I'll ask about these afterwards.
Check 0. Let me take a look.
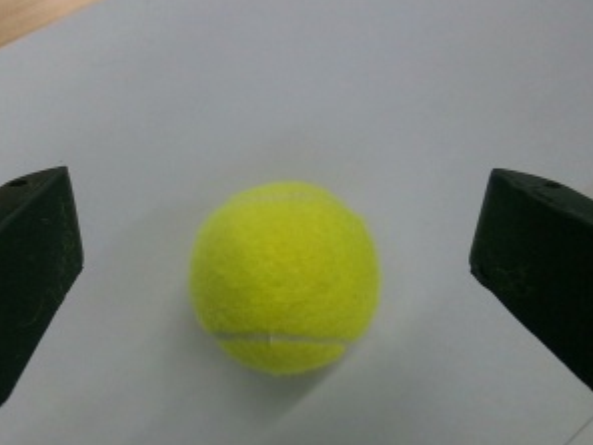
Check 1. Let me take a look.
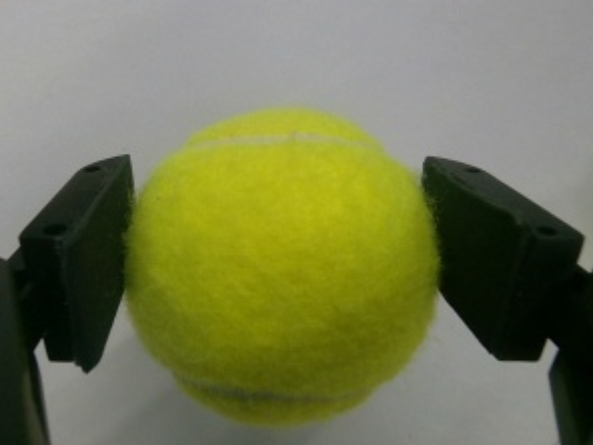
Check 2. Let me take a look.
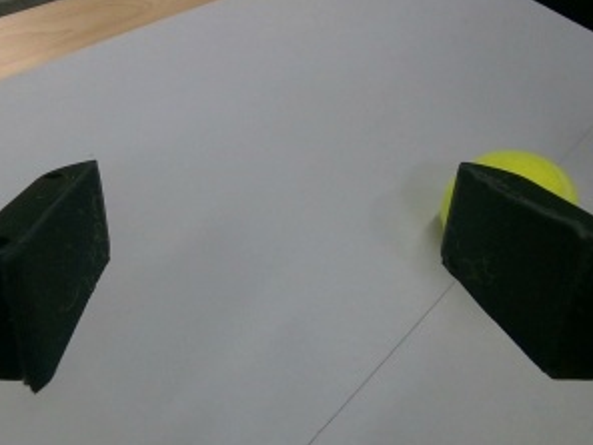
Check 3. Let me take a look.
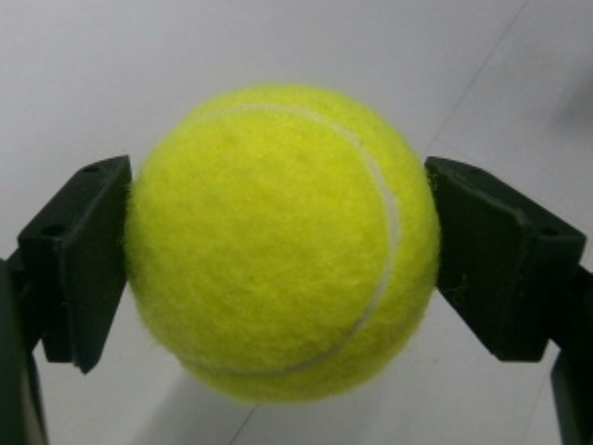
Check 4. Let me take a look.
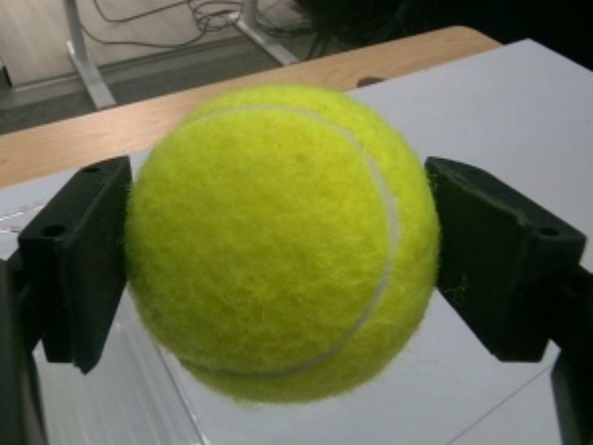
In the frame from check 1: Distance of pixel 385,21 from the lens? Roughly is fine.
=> 22 cm
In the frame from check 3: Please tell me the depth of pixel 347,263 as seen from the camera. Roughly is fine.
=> 8 cm
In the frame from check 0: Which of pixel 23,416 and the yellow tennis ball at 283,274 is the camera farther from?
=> Pixel 23,416
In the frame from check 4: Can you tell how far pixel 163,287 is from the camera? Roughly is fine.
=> 9 cm
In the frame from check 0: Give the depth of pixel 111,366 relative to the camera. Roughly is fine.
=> 17 cm
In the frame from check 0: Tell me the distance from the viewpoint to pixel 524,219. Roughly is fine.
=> 9 cm
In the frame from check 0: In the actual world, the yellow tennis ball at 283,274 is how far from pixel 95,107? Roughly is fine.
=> 14 cm
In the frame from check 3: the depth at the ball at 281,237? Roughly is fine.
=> 8 cm
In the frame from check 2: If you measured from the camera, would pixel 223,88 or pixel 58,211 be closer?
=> Pixel 58,211
